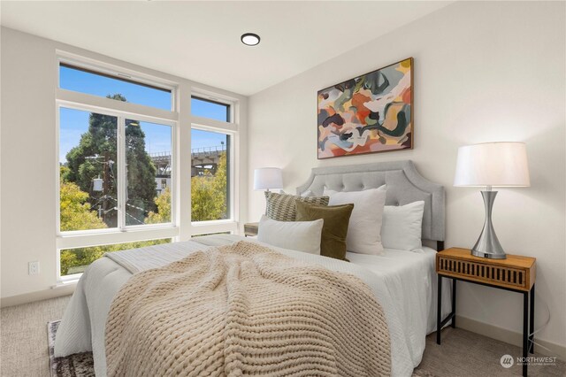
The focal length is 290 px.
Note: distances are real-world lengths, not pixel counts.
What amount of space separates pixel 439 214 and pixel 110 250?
3.54m

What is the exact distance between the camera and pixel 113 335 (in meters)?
1.13

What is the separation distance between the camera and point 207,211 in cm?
424

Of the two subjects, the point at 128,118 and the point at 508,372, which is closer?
the point at 508,372

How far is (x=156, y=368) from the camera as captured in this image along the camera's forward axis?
0.84m

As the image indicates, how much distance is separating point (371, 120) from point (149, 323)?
2493mm

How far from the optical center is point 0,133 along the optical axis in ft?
8.59

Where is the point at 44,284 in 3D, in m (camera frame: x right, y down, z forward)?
(-2.39, 0.96, 2.86)

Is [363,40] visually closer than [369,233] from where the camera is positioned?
No

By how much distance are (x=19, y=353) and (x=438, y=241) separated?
123 inches

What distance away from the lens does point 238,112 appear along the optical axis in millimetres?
4473

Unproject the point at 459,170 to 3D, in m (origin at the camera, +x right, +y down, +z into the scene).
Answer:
(1.18, -0.12, 1.90)

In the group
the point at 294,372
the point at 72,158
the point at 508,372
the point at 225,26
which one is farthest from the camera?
the point at 72,158

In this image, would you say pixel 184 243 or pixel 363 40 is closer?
pixel 184 243

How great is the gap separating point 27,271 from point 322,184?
3.05 m

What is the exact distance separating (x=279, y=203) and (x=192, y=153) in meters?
2.07

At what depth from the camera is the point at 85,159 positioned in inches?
127

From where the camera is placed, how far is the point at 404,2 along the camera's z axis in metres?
2.29

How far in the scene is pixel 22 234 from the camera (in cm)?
274

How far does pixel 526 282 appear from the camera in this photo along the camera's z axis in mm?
1633

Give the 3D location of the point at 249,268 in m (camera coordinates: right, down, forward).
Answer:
(-0.16, 0.40, 1.41)

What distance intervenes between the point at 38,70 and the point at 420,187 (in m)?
3.78

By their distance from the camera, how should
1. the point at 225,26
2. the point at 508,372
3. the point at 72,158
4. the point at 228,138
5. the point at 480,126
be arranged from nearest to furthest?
1. the point at 508,372
2. the point at 480,126
3. the point at 225,26
4. the point at 72,158
5. the point at 228,138
